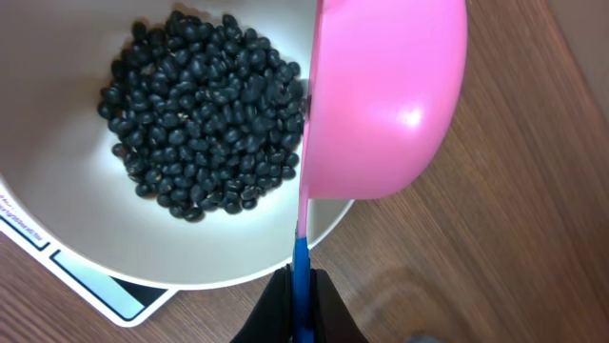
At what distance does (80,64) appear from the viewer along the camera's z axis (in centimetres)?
15.5

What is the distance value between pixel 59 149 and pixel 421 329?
1.053 feet

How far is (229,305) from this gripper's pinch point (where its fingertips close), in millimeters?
176

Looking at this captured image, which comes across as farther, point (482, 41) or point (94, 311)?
point (482, 41)

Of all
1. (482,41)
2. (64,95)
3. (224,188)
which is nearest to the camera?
(64,95)

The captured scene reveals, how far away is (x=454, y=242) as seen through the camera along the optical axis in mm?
298

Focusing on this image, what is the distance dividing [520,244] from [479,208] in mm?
70

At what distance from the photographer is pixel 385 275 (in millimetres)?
281

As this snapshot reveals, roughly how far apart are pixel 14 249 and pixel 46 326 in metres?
0.058

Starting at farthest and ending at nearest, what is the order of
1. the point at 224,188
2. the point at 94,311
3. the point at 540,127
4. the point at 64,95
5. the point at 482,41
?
the point at 540,127, the point at 482,41, the point at 94,311, the point at 224,188, the point at 64,95

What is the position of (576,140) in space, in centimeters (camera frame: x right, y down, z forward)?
(29.6, -3.3, 32.8)

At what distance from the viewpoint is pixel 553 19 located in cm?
30.6

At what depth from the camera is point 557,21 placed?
0.306 m

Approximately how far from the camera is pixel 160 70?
0.176 metres

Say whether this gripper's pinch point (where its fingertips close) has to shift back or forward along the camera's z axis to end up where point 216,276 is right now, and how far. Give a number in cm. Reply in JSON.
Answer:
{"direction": "forward", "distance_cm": 5.0}

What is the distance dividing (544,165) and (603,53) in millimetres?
132

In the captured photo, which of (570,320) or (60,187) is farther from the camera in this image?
(570,320)

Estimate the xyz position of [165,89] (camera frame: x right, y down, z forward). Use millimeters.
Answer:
(-78, -47, 175)

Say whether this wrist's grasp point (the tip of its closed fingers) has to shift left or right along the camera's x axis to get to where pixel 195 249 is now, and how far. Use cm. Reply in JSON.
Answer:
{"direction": "left", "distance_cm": 5.6}

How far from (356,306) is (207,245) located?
166 millimetres

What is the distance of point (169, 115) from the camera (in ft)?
0.566

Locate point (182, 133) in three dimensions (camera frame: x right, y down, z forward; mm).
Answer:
(-68, -21, 177)

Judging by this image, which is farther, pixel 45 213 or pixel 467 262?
pixel 467 262

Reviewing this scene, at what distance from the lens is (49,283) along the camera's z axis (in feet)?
0.689

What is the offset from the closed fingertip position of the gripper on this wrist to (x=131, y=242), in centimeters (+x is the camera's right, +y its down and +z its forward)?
(-8.2, 0.0, 5.3)

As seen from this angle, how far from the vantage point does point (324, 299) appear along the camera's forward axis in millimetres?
72

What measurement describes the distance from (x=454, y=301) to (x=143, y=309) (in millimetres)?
279
